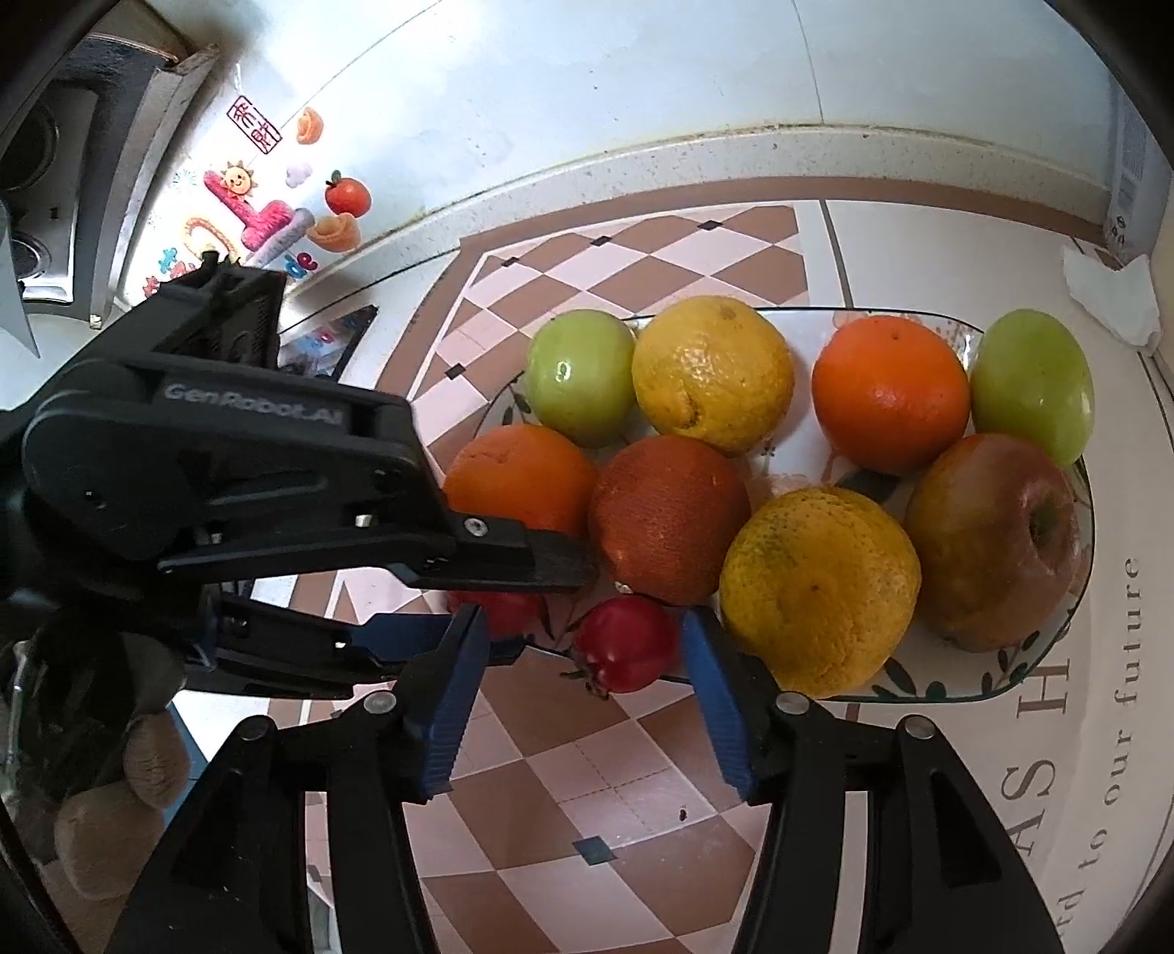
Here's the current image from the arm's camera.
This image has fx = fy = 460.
which of the smooth green apple at x=580, y=392 and the plate does the camera see from farther away
Answer: The smooth green apple.
How wide is the tomato at x=625, y=643 where the fingers would close on it?
Answer: Roughly 3.0 centimetres.
Estimate depth: the tomato at x=625, y=643.
Answer: Roughly 12.4 centimetres.
